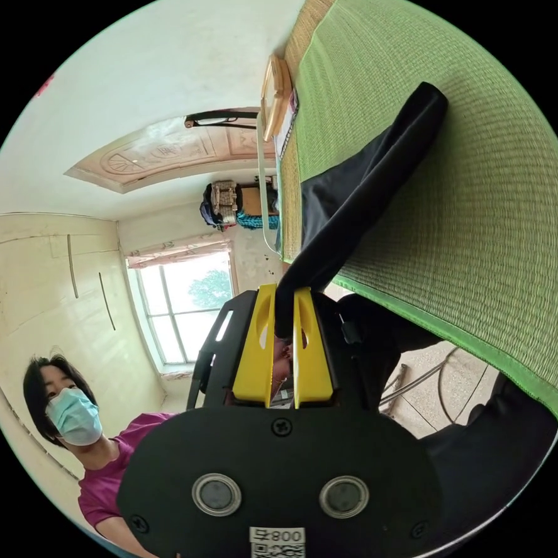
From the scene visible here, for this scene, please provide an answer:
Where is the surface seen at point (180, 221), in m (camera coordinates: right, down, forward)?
(-2.056, -1.223, 3.276)

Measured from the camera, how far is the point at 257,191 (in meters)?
2.731

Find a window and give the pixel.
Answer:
(180, 318)

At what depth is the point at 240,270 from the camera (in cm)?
375.2

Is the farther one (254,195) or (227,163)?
(254,195)

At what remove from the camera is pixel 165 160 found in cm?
163.9

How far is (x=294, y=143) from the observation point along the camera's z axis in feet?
2.213

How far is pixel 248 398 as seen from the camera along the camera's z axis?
57mm

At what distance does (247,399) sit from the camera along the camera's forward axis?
0.057m

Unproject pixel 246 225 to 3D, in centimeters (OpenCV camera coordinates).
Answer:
(-61.2, -101.5, 325.8)

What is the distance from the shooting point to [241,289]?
3772mm

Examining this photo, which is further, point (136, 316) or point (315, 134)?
point (136, 316)

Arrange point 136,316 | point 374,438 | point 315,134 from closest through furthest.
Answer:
point 374,438 → point 315,134 → point 136,316

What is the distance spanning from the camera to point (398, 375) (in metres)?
0.902

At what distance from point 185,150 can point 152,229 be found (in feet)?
7.792

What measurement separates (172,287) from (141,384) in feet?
8.739

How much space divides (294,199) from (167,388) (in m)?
5.898

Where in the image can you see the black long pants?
[368, 192]

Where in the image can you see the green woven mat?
(482, 204)

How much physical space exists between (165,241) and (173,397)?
4.392 m
